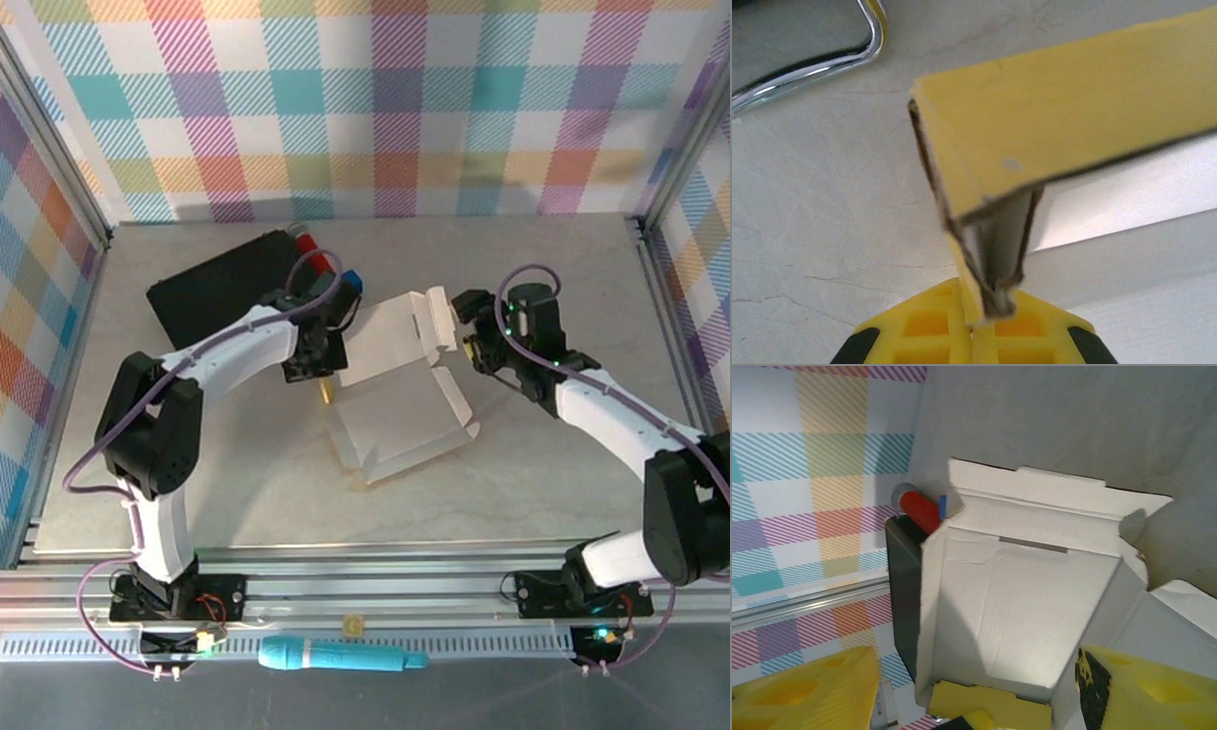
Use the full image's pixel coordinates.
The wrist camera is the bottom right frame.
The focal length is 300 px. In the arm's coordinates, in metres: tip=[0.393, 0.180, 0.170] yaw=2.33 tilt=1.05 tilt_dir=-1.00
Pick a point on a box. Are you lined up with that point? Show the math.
Box: at (1027, 594)
Spot straight below the gripper: (1212, 568)
Offset right in the image ~ -0.097 m
Offset up in the image ~ -0.042 m
Image right, in the arm's axes = (cos(yaw), sin(yaw)) = (cos(2.33), sin(2.33)) = (-0.688, 0.725)
Image up, in the arm's axes = (-sin(yaw), cos(yaw)) = (-0.725, -0.688)
Move = offset right * image right + offset up * image up = -0.097 * (-0.688, 0.725) + (-0.042) * (-0.725, -0.688) = (0.097, -0.041) m
Target = tip + move = (0.393, 0.180) + (0.097, -0.041) = (0.490, 0.139) m
Distance to move = sqrt(0.097**2 + (-0.041)**2) = 0.105 m
Lined up (within 0.02 m)? 0.105 >= 0.02, so no
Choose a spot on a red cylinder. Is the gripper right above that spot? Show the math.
Red cylinder: at (918, 510)
Spot straight below the gripper: (1212, 568)
Offset right in the image ~ -0.349 m
Offset up in the image ~ -0.012 m (measured in the arm's xy plane; from this camera angle, the point appears above the landing spot)
Image right, in the arm's axes = (cos(yaw), sin(yaw)) = (cos(2.33), sin(2.33)) = (-0.688, 0.725)
Image up, in the arm's axes = (-sin(yaw), cos(yaw)) = (-0.725, -0.688)
Move = offset right * image right + offset up * image up = -0.349 * (-0.688, 0.725) + (-0.012) * (-0.725, -0.688) = (0.249, -0.245) m
Target = tip + move = (0.393, 0.180) + (0.249, -0.245) = (0.642, -0.065) m
Distance to move = sqrt(0.249**2 + (-0.245)**2) = 0.349 m
Lined up (within 0.02 m)? 0.349 >= 0.02, so no
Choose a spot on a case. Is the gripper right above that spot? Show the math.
Case: at (904, 585)
Spot straight below the gripper: (1212, 568)
Offset right in the image ~ -0.367 m
Offset up in the image ~ -0.133 m
Image right, in the arm's axes = (cos(yaw), sin(yaw)) = (cos(2.33), sin(2.33)) = (-0.688, 0.725)
Image up, in the arm's axes = (-sin(yaw), cos(yaw)) = (-0.725, -0.688)
Move = offset right * image right + offset up * image up = -0.367 * (-0.688, 0.725) + (-0.133) * (-0.725, -0.688) = (0.349, -0.175) m
Target = tip + move = (0.393, 0.180) + (0.349, -0.175) = (0.742, 0.005) m
Distance to move = sqrt(0.349**2 + (-0.175)**2) = 0.390 m
Lined up (within 0.02 m)? 0.390 >= 0.02, so no
